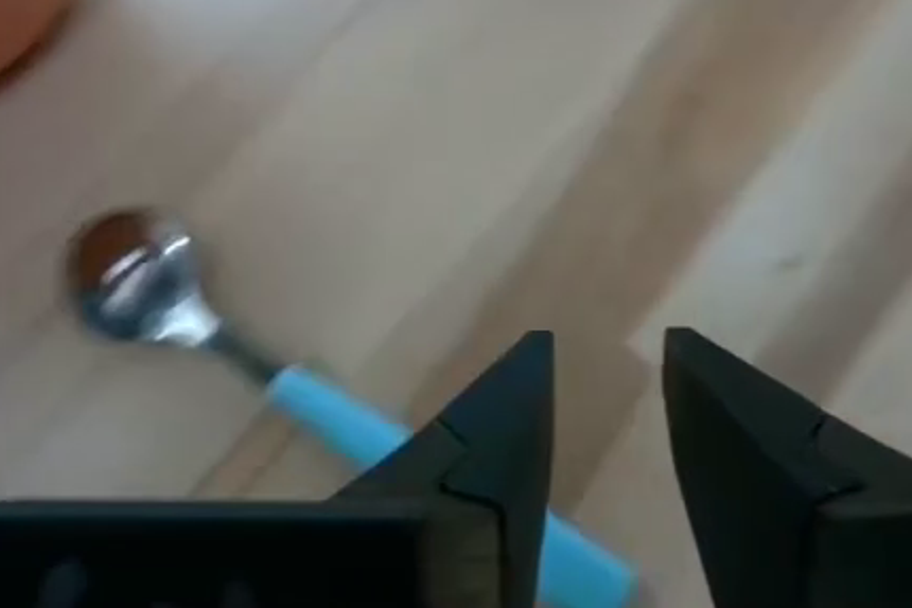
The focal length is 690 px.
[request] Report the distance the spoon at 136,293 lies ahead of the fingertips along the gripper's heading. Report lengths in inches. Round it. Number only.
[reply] 2
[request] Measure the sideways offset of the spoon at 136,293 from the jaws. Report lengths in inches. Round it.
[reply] left by 4
